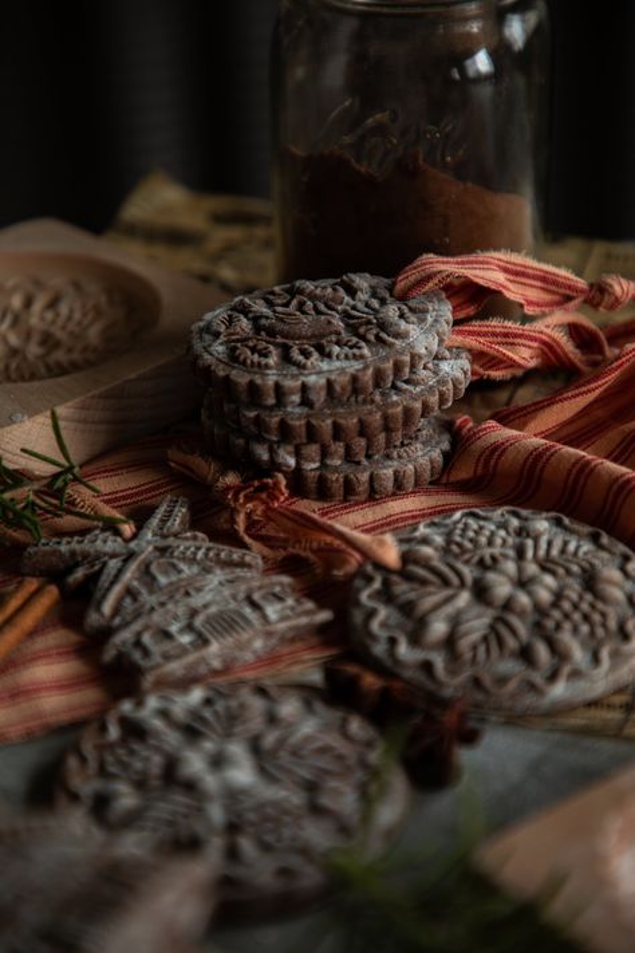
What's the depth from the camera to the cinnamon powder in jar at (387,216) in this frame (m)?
roughly 0.649 meters
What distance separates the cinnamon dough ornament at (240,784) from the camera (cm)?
roughly 47.6 centimeters
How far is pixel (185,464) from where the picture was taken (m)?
roughly 0.611 meters
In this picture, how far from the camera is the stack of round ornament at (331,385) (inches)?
roughly 22.4 inches
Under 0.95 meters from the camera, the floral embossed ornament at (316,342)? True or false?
true
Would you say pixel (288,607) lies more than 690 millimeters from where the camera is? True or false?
false
